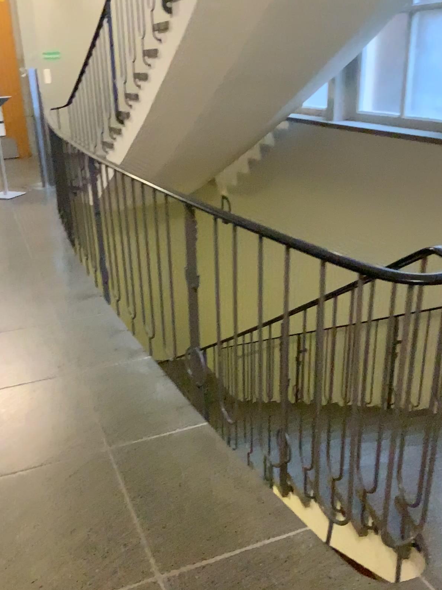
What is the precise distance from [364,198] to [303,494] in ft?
9.69

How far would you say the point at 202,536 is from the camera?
1854 millimetres

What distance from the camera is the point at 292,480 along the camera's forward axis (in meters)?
3.02

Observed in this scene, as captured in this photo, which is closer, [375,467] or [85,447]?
[375,467]

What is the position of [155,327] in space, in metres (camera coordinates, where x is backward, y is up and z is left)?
(-2.81, -0.15, 0.31)

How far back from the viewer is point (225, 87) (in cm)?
447

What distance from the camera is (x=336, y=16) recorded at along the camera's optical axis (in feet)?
12.5

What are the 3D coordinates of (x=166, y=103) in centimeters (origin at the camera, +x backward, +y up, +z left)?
(-469, 151, 43)

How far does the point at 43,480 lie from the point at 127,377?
2.52 feet

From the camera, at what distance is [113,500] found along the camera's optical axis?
203 centimetres

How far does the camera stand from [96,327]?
11.1ft

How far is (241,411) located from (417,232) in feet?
6.71

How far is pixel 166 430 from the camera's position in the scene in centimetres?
240

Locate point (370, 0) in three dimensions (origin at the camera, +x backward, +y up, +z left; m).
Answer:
(-3.68, 1.81, -0.92)

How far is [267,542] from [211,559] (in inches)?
7.2

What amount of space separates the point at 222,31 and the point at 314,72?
1.07m

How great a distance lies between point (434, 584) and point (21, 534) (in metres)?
1.26

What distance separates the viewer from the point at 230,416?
11.9 feet

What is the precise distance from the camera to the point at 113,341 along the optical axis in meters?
3.20
